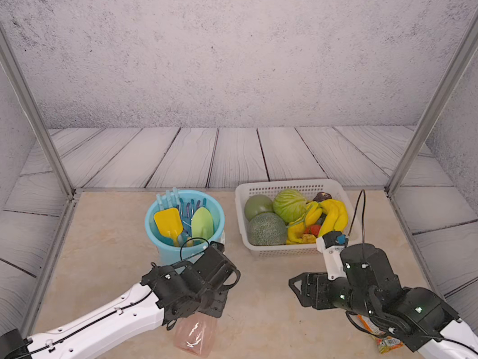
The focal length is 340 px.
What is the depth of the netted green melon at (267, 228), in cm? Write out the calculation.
Edges: (267, 211), (267, 245)
True size ≈ 9.7 cm
Size in pixels = 245 − 211 = 34 px
Depth = focal length × true size ÷ size in pixels = 340 × 9.7 ÷ 34 = 97.0 cm
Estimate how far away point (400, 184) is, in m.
1.222
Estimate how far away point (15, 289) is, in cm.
93.3
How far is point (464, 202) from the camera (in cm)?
92.0
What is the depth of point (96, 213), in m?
1.190
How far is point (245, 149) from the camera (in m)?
1.136
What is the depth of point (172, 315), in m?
0.531
